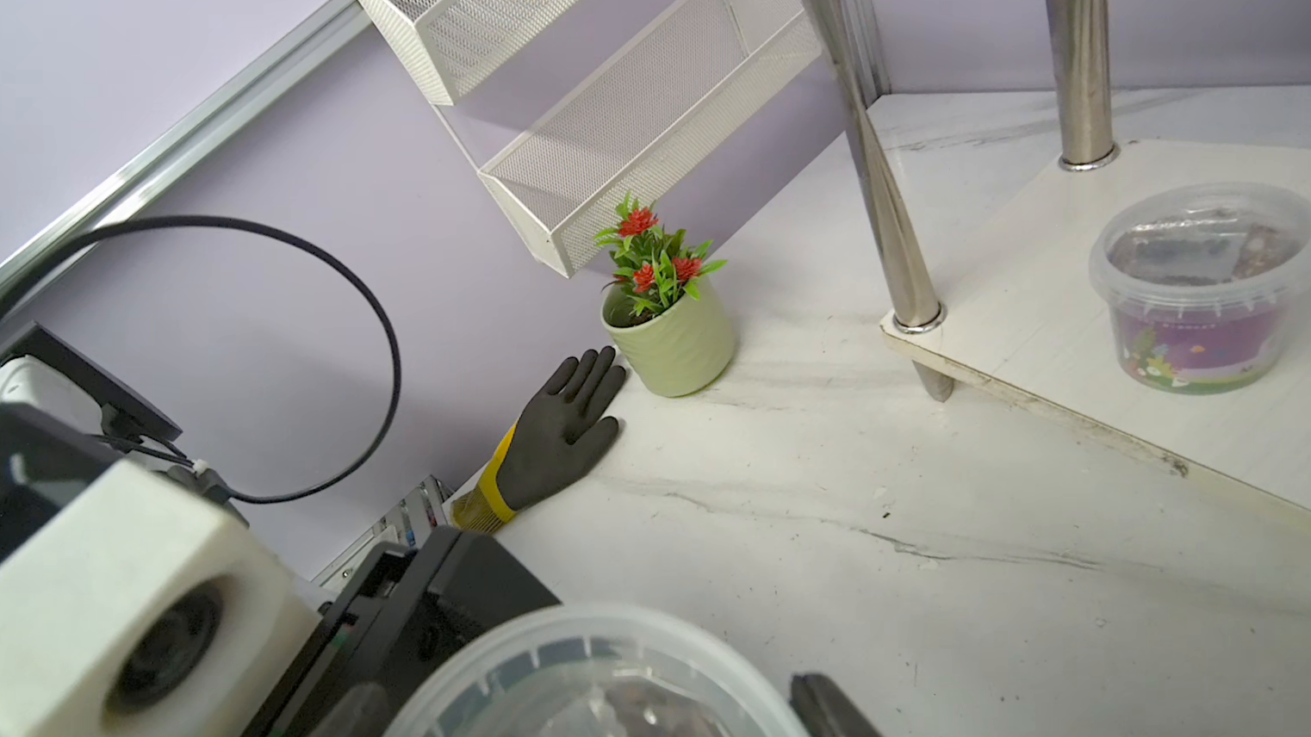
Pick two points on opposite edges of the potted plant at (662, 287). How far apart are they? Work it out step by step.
Real size ≈ 16.3 cm
Edge pixels: (650, 206), (678, 395)
Size in pixels = √((678 − 650)² + (395 − 206)²) = 191 px
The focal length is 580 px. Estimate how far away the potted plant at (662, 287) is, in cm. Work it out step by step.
Distance from the camera = focal length × real size ÷ size in pixels = 580 × 16.3 ÷ 191 = 49.5 cm
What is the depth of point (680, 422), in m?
0.532
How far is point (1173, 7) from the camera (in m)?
0.472
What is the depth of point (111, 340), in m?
0.537
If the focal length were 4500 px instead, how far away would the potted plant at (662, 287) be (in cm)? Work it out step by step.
Distance from the camera = focal length × real size ÷ size in pixels = 4500 × 16.3 ÷ 191 = 384.0 cm
